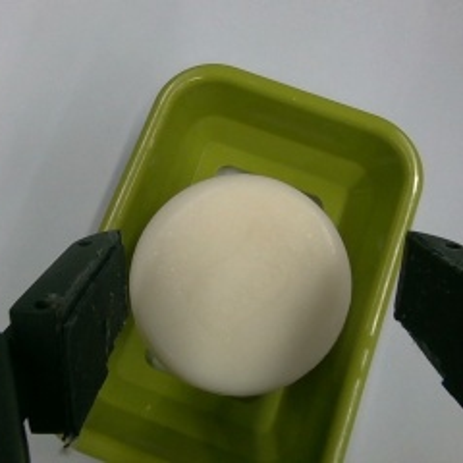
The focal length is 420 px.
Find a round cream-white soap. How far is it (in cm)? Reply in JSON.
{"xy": [242, 284], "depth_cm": 11.8}
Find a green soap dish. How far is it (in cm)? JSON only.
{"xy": [390, 159], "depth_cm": 14.2}
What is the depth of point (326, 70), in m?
0.184
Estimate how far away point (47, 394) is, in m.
0.068
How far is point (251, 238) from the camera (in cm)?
12.1
